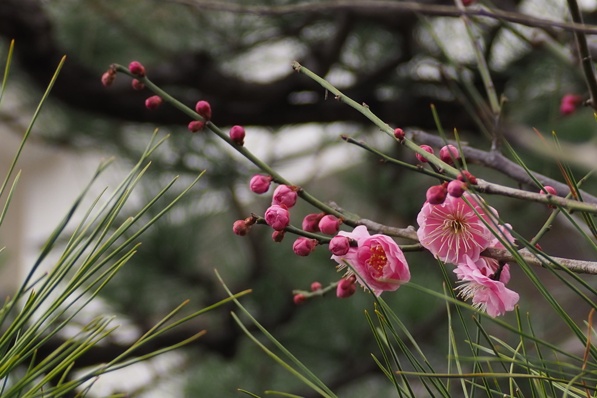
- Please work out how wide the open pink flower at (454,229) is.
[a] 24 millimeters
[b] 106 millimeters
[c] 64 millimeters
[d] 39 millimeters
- [a] 24 millimeters
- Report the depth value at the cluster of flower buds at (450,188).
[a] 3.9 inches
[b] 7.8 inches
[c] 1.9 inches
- [b] 7.8 inches
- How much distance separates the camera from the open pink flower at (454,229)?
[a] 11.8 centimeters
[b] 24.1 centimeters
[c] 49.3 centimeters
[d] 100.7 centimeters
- [b] 24.1 centimeters
